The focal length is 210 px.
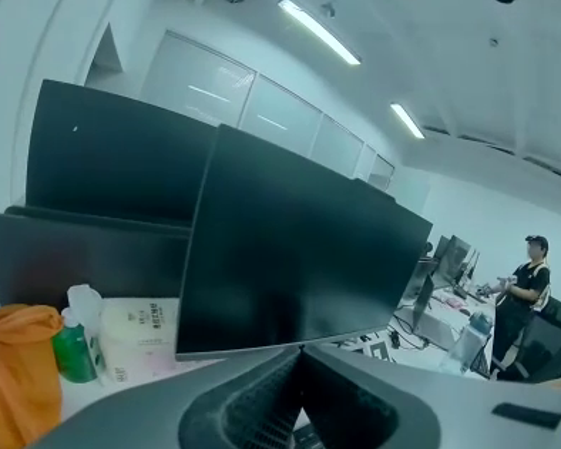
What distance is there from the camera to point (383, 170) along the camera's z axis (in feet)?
14.92

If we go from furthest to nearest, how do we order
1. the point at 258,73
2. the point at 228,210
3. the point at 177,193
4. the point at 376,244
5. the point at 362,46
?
the point at 362,46 > the point at 258,73 > the point at 177,193 > the point at 376,244 > the point at 228,210

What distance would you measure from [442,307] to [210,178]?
5.254 feet

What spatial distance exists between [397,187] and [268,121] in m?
3.51

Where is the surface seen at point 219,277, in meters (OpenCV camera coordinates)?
(-0.077, 0.066, 0.265)

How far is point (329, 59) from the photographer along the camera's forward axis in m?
2.92

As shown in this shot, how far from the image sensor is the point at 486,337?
42.0 centimetres

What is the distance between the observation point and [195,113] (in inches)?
91.67

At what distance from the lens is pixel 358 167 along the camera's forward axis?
4.06 meters

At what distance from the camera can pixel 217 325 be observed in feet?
0.93

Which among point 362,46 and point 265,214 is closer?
point 265,214

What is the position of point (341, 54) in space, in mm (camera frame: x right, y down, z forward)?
(684, -2059, 2204)

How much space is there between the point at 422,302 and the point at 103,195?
3.928ft

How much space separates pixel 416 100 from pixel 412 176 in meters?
1.70

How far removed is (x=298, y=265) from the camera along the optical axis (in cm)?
31.6

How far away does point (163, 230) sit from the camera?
359 millimetres

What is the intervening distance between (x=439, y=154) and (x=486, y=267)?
2640 millimetres

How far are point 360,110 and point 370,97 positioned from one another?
1.231ft

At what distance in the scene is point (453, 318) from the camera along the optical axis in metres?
1.02

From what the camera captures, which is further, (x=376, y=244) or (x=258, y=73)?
(x=258, y=73)

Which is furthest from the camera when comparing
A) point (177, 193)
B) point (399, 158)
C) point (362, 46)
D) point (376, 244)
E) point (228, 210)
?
point (399, 158)

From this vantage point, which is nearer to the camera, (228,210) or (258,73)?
(228,210)

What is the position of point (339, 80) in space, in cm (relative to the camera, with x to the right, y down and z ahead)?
(92.3, -237.9, 314.6)
